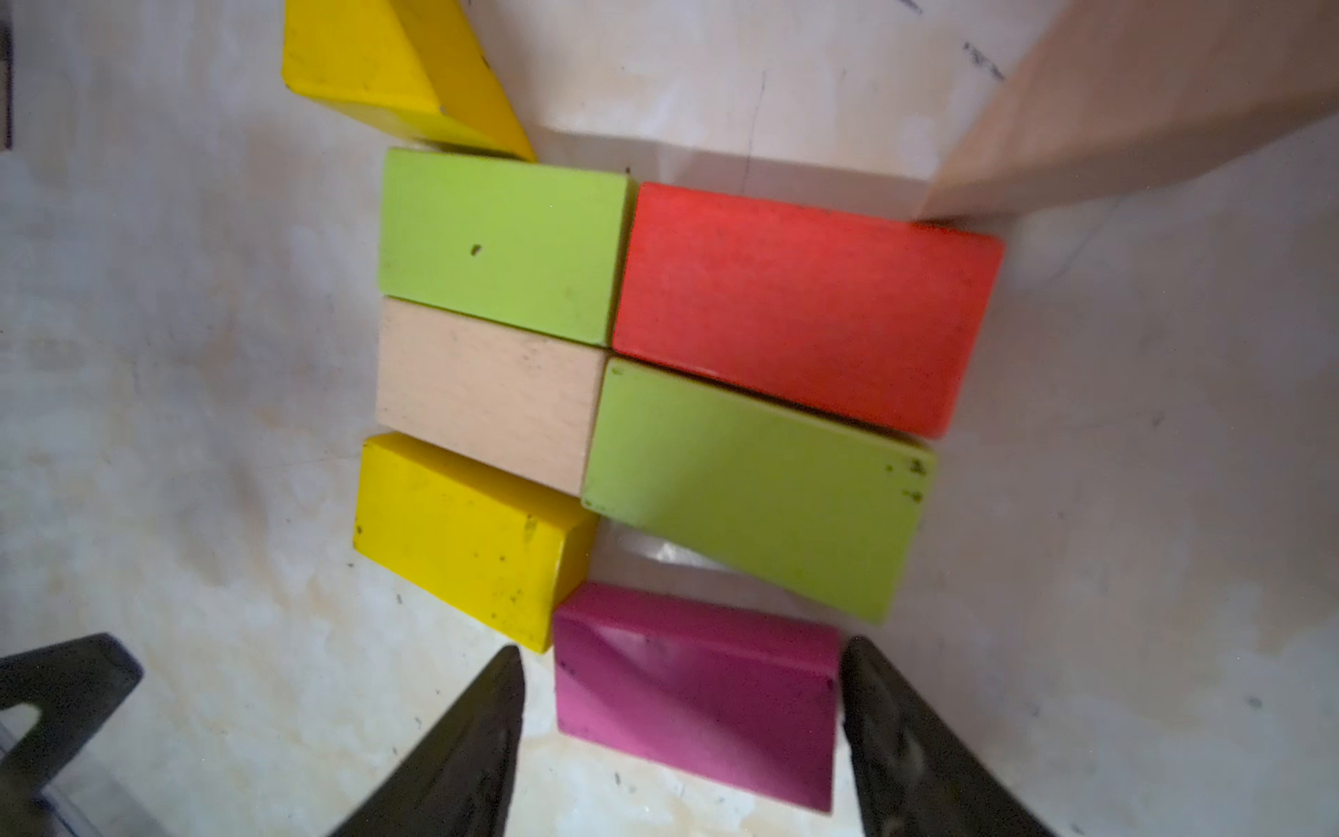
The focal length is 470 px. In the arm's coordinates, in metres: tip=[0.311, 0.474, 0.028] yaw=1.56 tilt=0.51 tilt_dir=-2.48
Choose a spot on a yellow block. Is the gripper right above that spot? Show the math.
Yellow block: pixel (462, 527)
Spot straight below the gripper: (676, 678)
Error right in the picture: about -0.052 m
Error up in the picture: about 0.024 m
Picture right, in the arm's axes = (cos(yaw), sin(yaw)) = (cos(1.56), sin(1.56)) = (0.011, 1.000)
Picture up, in the arm's axes = (-sin(yaw), cos(yaw)) = (-1.000, 0.011)
Move = error right * picture right + error up * picture up = -0.052 * (0.011, 1.000) + 0.024 * (-1.000, 0.011) = (-0.025, -0.052) m
New position = tip + move = (0.311, 0.474) + (-0.025, -0.052) = (0.286, 0.422) m
Distance to move = sqrt((-0.025)^2 + (-0.052)^2) = 0.058 m
Lined up (within 0.02 m)? 0.058 >= 0.02, so no
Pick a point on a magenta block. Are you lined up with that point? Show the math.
Magenta block: pixel (699, 687)
Spot straight below the gripper: (676, 678)
Error right in the picture: about 0.005 m
Error up in the picture: about -0.001 m
Picture right, in the arm's axes = (cos(yaw), sin(yaw)) = (cos(1.56), sin(1.56)) = (0.011, 1.000)
Picture up, in the arm's axes = (-sin(yaw), cos(yaw)) = (-1.000, 0.011)
Move = error right * picture right + error up * picture up = 0.005 * (0.011, 1.000) + (-0.001) * (-1.000, 0.011) = (0.001, 0.005) m
New position = tip + move = (0.311, 0.474) + (0.001, 0.005) = (0.312, 0.479) m
Distance to move = sqrt(0.001^2 + 0.005^2) = 0.005 m
Lined up (within 0.02 m)? 0.005 < 0.02, so yes
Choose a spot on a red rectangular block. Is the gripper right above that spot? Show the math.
Red rectangular block: pixel (825, 309)
Spot straight below the gripper: (676, 678)
Error right in the picture: about 0.027 m
Error up in the picture: about 0.067 m
Picture right, in the arm's axes = (cos(yaw), sin(yaw)) = (cos(1.56), sin(1.56)) = (0.011, 1.000)
Picture up, in the arm's axes = (-sin(yaw), cos(yaw)) = (-1.000, 0.011)
Move = error right * picture right + error up * picture up = 0.027 * (0.011, 1.000) + 0.067 * (-1.000, 0.011) = (-0.067, 0.028) m
New position = tip + move = (0.311, 0.474) + (-0.067, 0.028) = (0.244, 0.502) m
Distance to move = sqrt((-0.067)^2 + 0.028^2) = 0.073 m
Lined up (within 0.02 m)? 0.073 >= 0.02, so no
